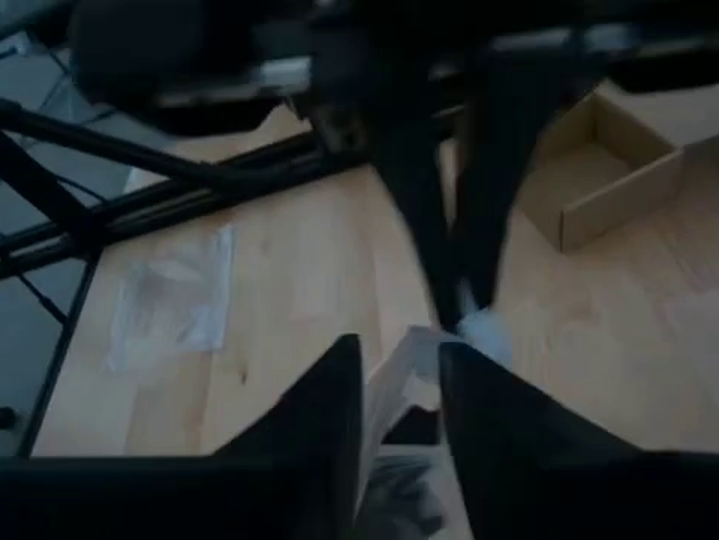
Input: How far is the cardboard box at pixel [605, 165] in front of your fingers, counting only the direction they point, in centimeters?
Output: 35 cm
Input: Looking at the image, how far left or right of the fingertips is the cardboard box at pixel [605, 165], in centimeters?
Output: right 22 cm
